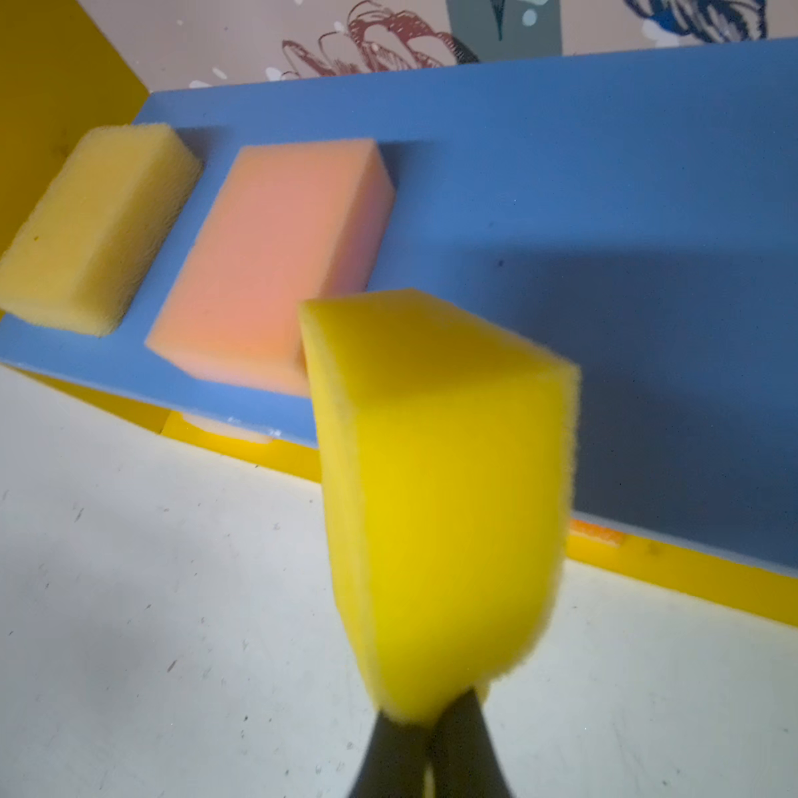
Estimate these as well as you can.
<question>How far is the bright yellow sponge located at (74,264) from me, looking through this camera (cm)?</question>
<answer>21.5cm</answer>
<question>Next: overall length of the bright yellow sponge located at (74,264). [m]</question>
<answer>0.116m</answer>
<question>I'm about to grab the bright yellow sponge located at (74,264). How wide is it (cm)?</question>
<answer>7.1cm</answer>
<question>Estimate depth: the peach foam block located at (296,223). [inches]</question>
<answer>7.0in</answer>
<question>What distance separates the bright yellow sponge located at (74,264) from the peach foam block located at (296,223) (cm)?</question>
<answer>12.3cm</answer>
